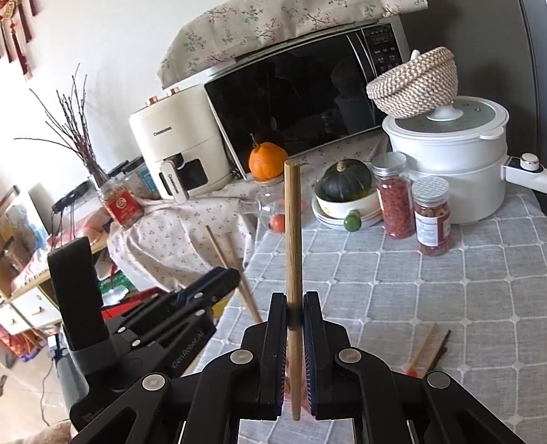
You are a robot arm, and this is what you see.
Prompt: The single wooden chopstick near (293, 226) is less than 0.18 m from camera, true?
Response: Yes

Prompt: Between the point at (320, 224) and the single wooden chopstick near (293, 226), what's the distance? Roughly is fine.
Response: Approximately 48 cm

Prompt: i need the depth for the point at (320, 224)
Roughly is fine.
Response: Approximately 60 cm

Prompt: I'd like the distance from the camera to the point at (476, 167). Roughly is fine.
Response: Approximately 35 cm

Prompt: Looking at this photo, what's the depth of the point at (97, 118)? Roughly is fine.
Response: Approximately 86 cm

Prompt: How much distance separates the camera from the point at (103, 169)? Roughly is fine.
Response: Approximately 97 cm

